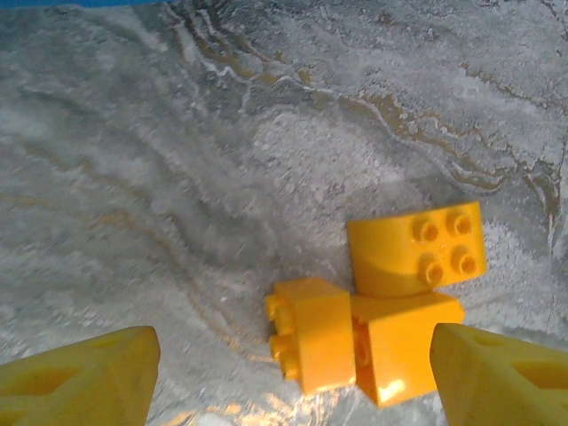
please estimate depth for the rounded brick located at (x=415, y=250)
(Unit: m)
0.137m.
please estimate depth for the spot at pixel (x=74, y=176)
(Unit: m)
0.121m.
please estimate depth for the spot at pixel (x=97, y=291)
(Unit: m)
0.123m.
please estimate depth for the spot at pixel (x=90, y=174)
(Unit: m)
0.122m.
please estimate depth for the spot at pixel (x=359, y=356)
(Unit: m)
0.129m.
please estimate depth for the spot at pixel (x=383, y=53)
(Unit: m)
0.154m.
